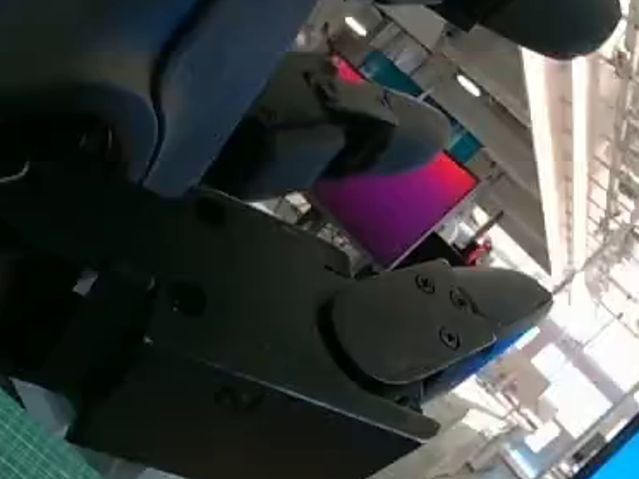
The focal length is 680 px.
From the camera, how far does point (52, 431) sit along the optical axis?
0.472m

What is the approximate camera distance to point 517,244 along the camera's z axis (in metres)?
4.083

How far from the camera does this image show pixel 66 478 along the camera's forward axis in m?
0.446

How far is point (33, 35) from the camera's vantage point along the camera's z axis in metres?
0.056

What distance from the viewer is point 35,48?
5.7 centimetres

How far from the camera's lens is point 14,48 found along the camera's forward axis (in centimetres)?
5.6
